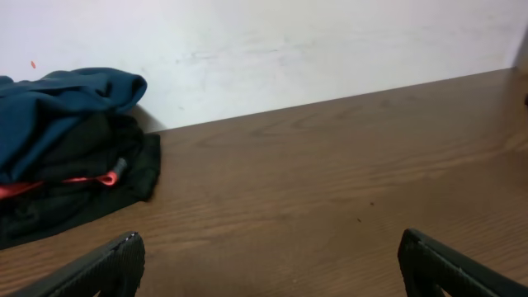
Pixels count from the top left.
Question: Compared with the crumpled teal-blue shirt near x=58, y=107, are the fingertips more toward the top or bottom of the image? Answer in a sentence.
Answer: The fingertips are closer to the bottom edge than the crumpled teal-blue shirt near x=58, y=107.

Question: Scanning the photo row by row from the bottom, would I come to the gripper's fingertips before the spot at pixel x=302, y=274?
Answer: No.

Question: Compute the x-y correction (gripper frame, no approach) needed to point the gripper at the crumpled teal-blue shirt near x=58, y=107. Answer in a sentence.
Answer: It's 243 mm left and 21 mm down.

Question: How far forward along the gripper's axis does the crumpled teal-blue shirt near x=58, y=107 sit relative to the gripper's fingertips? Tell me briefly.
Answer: Approximately 227 mm.

